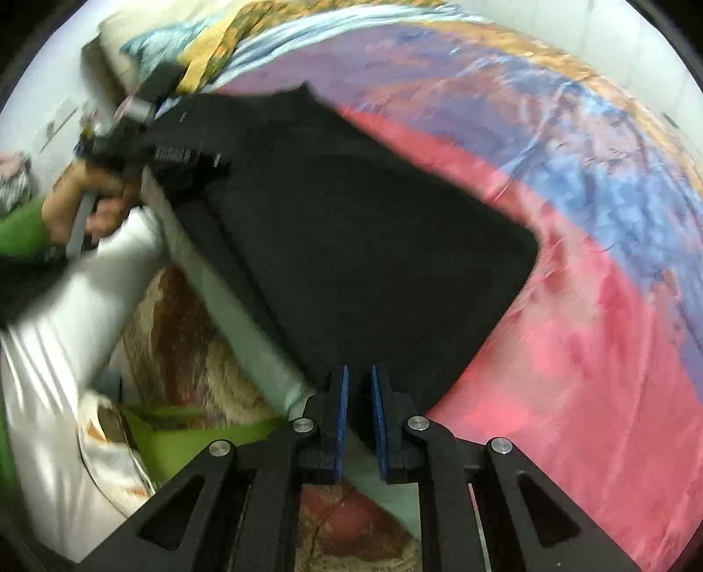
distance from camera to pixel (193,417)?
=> 59.0 cm
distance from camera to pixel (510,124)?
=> 26.3 cm
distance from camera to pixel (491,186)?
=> 21.7 cm
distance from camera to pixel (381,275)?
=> 16.4 cm
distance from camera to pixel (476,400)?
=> 13.7 cm
